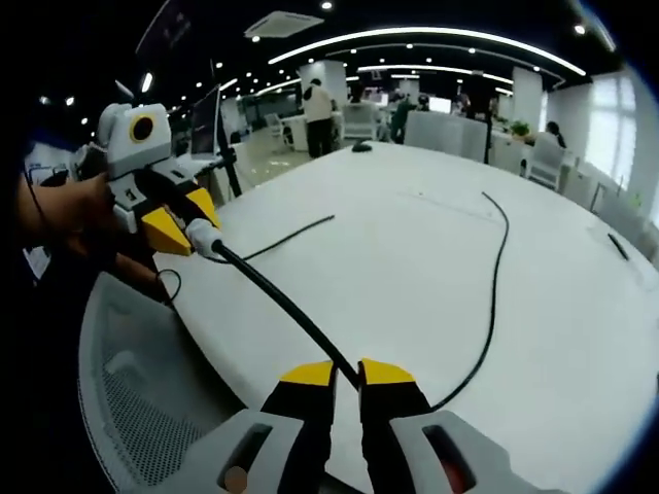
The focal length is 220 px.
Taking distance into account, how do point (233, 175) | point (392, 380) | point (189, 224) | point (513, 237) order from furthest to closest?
point (233, 175) → point (513, 237) → point (189, 224) → point (392, 380)

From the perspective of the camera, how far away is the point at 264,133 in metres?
4.507

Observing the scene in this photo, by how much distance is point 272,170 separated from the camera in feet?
10.314

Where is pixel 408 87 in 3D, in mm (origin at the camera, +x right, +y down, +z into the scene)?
(1777, -4313, 4172)

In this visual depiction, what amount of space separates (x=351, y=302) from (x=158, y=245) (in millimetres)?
252

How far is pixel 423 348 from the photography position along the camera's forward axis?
23.9 cm

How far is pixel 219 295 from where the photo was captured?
0.330 meters

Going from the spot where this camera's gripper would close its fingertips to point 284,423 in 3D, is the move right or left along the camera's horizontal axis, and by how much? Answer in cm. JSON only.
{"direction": "left", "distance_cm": 2.0}

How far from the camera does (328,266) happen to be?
1.206 feet

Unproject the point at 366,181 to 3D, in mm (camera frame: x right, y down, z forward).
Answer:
(83, -228, 643)

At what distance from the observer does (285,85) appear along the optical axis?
4.436 metres

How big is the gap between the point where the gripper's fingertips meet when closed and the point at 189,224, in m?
0.143

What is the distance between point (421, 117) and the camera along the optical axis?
941 mm

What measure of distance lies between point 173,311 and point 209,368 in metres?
0.158

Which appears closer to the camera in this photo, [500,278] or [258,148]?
[500,278]

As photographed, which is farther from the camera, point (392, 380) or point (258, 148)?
point (258, 148)

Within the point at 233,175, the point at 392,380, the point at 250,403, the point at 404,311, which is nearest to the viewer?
the point at 392,380

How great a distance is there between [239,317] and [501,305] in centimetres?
40.6

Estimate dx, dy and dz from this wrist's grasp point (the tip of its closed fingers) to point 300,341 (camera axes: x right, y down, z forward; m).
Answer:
(-0.054, 0.049, 0.138)

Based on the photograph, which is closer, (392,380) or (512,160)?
(392,380)

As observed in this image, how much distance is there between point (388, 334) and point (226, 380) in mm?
220

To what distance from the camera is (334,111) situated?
9.904ft

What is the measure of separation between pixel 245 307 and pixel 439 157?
97.0cm

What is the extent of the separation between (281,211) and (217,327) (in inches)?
13.41

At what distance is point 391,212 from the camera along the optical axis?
1.607 ft

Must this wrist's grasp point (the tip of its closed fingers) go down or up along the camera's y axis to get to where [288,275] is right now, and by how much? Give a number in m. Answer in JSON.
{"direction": "up", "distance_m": 0.029}

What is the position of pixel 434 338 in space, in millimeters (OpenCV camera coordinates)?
(122, 106, 248)
